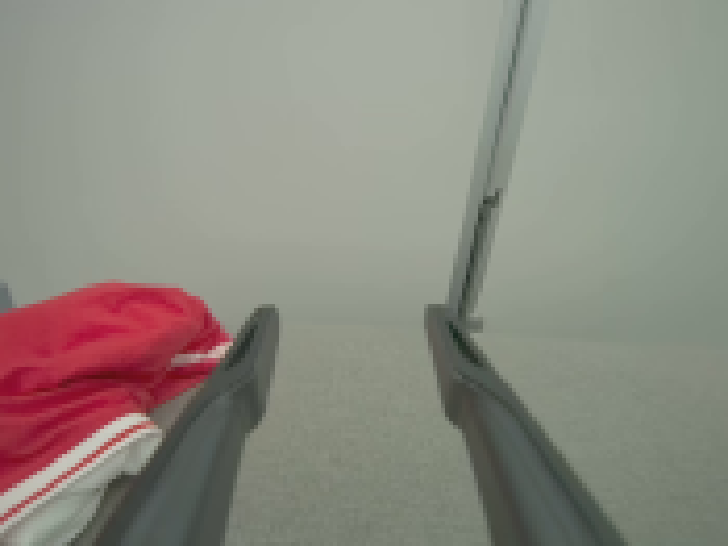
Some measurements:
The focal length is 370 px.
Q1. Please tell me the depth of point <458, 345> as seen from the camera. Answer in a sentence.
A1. It's 8.8 centimeters away.

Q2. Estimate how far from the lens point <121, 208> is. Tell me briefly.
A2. Close to 69.2 centimeters.

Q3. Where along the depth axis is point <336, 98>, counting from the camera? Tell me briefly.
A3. 63.7 centimeters or so.

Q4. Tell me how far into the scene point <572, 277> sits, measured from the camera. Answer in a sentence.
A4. Point <572, 277> sits about 76.4 centimeters away.

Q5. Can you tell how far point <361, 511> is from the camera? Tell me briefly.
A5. Estimated at 21.3 centimeters.

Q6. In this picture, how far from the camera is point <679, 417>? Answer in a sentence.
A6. It's 32.1 centimeters away.

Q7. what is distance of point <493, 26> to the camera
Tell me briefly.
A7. 60.8 centimeters.

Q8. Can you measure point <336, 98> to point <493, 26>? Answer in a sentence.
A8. The distance is about 27.8 centimeters.

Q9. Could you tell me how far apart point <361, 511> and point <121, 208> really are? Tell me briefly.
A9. 71.2 centimeters or so.

